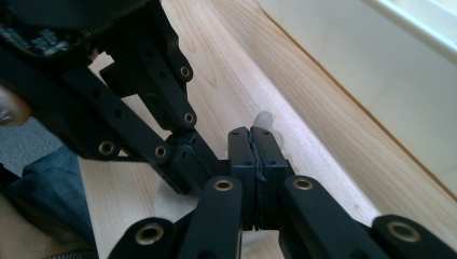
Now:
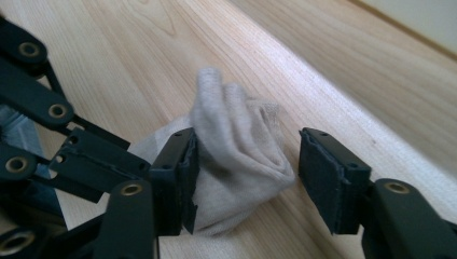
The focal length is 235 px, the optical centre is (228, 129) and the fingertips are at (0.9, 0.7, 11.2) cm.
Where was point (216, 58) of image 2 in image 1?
[247, 114]
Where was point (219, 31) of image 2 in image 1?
[248, 87]
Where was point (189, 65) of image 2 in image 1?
[225, 115]
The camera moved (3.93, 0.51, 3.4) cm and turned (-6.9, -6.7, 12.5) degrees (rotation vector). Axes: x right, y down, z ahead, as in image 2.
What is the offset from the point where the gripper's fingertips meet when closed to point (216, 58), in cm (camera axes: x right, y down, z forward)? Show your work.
In image 1: (247, 114)
Lens distortion: small
Without the rotation = (247, 114) rotated by (6.9, 6.7, -12.5) degrees = (268, 78)
Shift in x = 268 − 216 = 52 px
Pixels from centre = 268 − 228 = 40 px
Depth = (focal length × move right − pixels from centre × move ahead) / shift = (235 × 3.93 − 40 × 3.4) / 52 = (923.55 − 136) / 52 = 787.55 / 52 = 15.1 cm
Right of the camera = (x − centre x) × depth / focal length = (216 − 228) × 15.1 / 235 = -0.8 cm
Down from the camera = (y − centre y) × depth / focal length = (58 − 129) × 15.1 / 235 = -4.6 cm
Offset = (right, down, depth) − fingertips = (-0.8, -4.6, 15.1) − (0.9, 0.7, 11.2) = (-1.7, -5.3, 3.9) cm
Would closing now pinch that exact spot? no
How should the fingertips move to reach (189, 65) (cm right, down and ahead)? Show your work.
In image 1: (225, 115)
Lens distortion: small
Without the rotation = (225, 115) rotated by (6.9, 6.7, -12.5) degrees = (246, 84)
Shift in x = 246 − 189 = 57 px
Pixels from centre = 246 − 228 = 18 px
Depth = (focal length × move right − pixels from centre × move ahead) / shift = (235 × 3.93 − 18 × 3.4) / 57 = (923.55 − 61.2) / 57 = 862.35 / 57 = 15.1 cm
Right of the camera = (x − centre x) × depth / focal length = (189 − 228) × 15.1 / 235 = -2.5 cm
Down from the camera = (y − centre y) × depth / focal length = (65 − 129) × 15.1 / 235 = -4.1 cm
Offset = (right, down, depth) − fingertips = (-2.5, -4.1, 15.1) − (0.9, 0.7, 11.2) = (-3.4, -4.8, 3.9) cm
Would closing now pinch that exact spot? no
